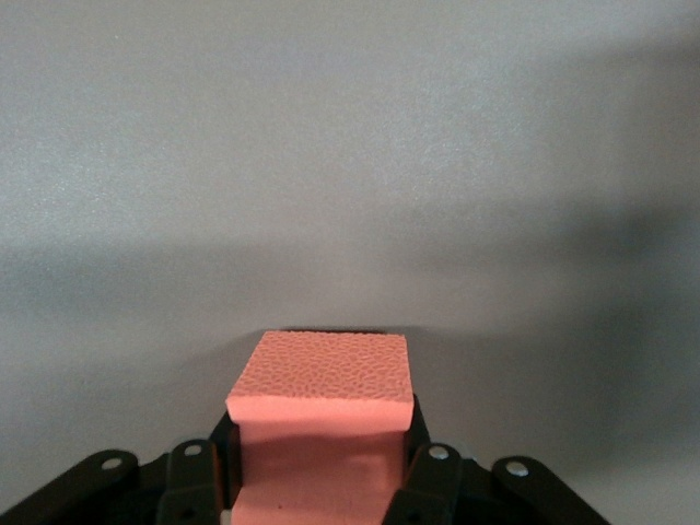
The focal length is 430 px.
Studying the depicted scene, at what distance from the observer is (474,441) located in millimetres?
205

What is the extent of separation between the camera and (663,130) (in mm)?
192

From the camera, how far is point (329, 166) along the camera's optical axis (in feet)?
0.60

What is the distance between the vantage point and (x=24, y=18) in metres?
0.16

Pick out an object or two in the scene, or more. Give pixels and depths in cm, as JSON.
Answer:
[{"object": "orange cube", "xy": [318, 421], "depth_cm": 12.8}]

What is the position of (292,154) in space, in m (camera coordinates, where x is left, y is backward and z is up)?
(0.026, -0.180, 0.048)

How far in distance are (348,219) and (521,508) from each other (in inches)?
4.90

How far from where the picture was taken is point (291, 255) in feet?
0.61

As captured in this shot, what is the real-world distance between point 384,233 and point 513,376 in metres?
0.09

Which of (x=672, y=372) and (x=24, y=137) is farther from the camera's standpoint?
(x=672, y=372)

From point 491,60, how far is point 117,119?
6.27 inches

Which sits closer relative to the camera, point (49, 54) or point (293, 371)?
point (293, 371)

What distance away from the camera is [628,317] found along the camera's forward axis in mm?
203

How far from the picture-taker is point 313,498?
0.13 m

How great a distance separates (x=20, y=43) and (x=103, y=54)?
0.100 ft

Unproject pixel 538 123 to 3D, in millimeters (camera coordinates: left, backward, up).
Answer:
(-82, -187, 64)

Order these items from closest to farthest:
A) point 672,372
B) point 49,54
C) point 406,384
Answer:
point 406,384 → point 49,54 → point 672,372

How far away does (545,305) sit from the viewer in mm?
199
